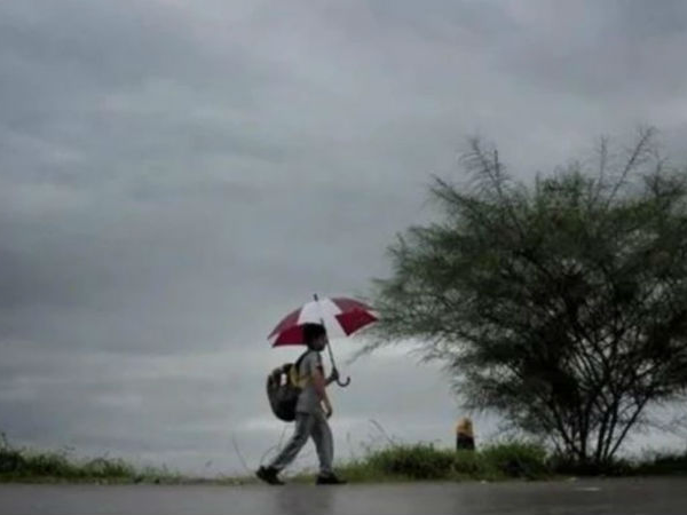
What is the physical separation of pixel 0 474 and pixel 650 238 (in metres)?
10.6

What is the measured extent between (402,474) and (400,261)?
217 inches

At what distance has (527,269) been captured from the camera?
19.5 m

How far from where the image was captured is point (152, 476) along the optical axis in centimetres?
1620

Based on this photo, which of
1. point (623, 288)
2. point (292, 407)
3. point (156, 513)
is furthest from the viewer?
point (623, 288)

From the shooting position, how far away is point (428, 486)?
13750 millimetres

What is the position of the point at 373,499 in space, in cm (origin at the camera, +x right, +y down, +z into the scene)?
(28, 226, 1119)

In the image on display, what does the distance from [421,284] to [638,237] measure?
3.67m

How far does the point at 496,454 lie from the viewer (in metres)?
17.0

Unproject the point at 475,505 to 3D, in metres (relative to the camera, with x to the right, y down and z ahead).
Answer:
(1.13, 2.12, 10.25)

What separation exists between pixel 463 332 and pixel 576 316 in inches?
73.8

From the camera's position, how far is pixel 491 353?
19.3m

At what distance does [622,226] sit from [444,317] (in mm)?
3256

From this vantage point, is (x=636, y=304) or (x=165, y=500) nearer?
(x=165, y=500)

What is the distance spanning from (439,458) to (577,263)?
4606mm

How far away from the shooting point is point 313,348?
14406mm

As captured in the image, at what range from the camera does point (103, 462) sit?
16719 mm

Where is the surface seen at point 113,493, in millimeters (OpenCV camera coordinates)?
(-2446, 2519, 12750)

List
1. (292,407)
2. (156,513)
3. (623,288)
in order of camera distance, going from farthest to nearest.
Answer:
(623,288)
(292,407)
(156,513)

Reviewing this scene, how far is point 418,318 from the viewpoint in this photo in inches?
798

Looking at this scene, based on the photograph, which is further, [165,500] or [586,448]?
[586,448]

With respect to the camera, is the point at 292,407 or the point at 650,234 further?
the point at 650,234

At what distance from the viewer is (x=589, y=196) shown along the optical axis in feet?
66.4
